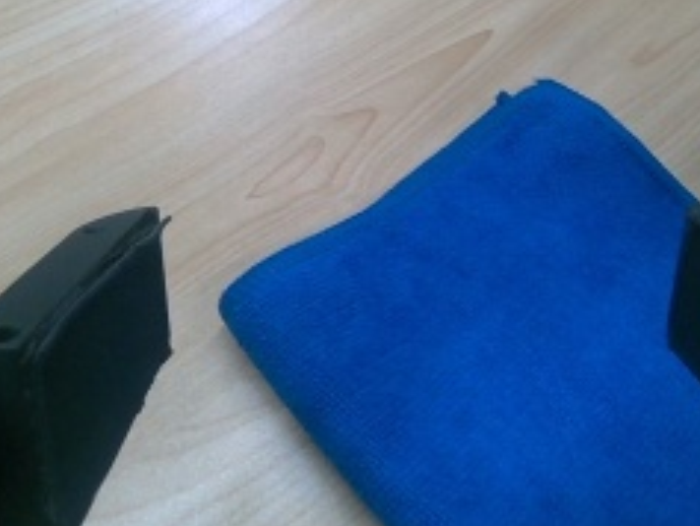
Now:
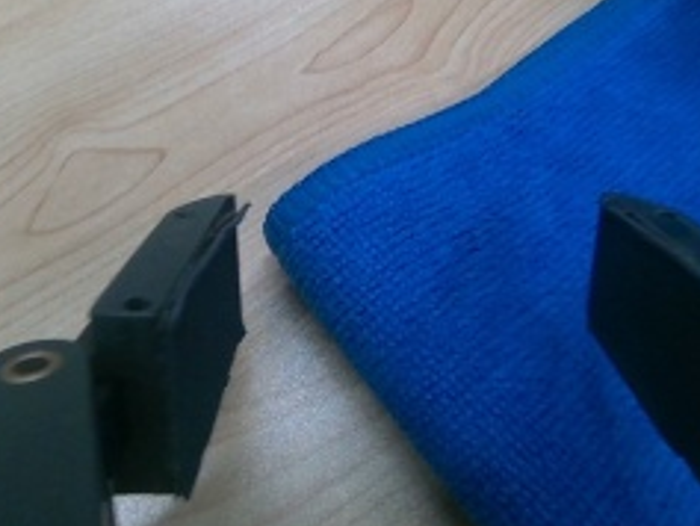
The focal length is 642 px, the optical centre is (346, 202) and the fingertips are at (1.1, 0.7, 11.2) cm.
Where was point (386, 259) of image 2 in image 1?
[293, 325]
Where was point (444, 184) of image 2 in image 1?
[334, 273]
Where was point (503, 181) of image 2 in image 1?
[376, 269]
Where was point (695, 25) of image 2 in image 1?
[515, 156]
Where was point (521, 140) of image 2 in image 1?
[391, 240]
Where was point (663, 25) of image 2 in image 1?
[493, 154]
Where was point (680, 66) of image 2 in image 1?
[506, 184]
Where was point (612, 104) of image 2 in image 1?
[457, 214]
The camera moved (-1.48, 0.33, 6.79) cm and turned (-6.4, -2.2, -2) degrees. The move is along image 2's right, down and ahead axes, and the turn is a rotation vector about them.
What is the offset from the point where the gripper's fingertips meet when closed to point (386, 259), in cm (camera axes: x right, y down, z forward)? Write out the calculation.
Same point in image 1: (293, 325)
Lens distortion: small
With the camera's turn undone = (293, 325) rotated by (6.4, 2.2, 2) degrees = (315, 250)
Parallax in x = 315 - 386 = -71 px
Pixels from centre = 315 - 346 = -31 px
Depth = (focal length · move right - pixels from centre · move ahead) / parallax = (642 · (-1.48) - (-31) · 6.79) / (-71) = (-950.16 - (-210.49)) / (-71) = -739.67 / (-71) = 10.4 cm
Right of the camera = (x - centre x) · depth / focal length = (386 - 346) · 10.4 / 642 = 0.6 cm
Down from the camera = (y - centre y) · depth / focal length = (259 - 202) · 10.4 / 642 = 0.9 cm
From the fingertips = (right, down, depth) - fingertips = (0.6, 0.9, 10.4) - (1.1, 0.7, 11.2) = (-0.5, 0.2, -0.8) cm
Between the fingers? yes
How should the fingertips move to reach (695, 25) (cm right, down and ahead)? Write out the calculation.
Same point in image 1: (515, 156)
Lens distortion: small
With the camera's turn undone = (515, 156) rotated by (6.4, 2.2, 2) degrees = (547, 89)
Parallax in x = 547 - 695 = -148 px
Pixels from centre = 547 - 346 = 201 px
Depth = (focal length · move right - pixels from centre · move ahead) / parallax = (642 · (-1.48) - 201 · 6.79) / (-148) = (-950.16 - 1364.79) / (-148) = -2314.95 / (-148) = 15.6 cm
Right of the camera ≈ 8.6 cm
Down from the camera ≈ -4.4 cm
From the fingertips = (right, down, depth) - fingertips = (8.6, -4.4, 15.6) - (1.1, 0.7, 11.2) = (7.5, -5.1, 4.4) cm
Between the fingers? no
